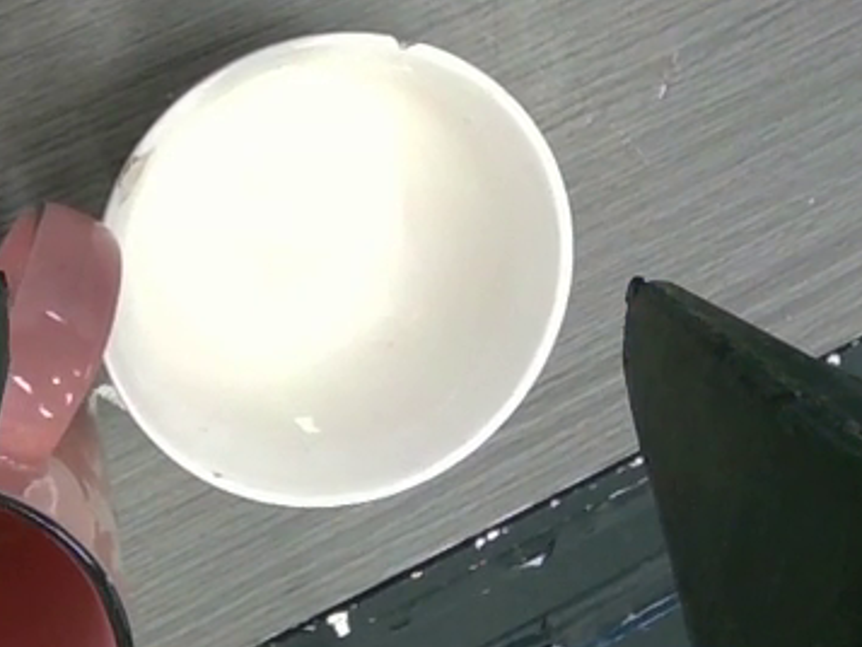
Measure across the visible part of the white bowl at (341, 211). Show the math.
Physical span ≈ 11.3 cm
Edge pixels: (334, 34), (342, 503)
Apparent span = √((342 - 334)² + (503 - 34)²) = 469 px
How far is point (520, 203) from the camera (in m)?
0.263
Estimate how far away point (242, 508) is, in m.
0.320
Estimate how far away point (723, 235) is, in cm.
34.5
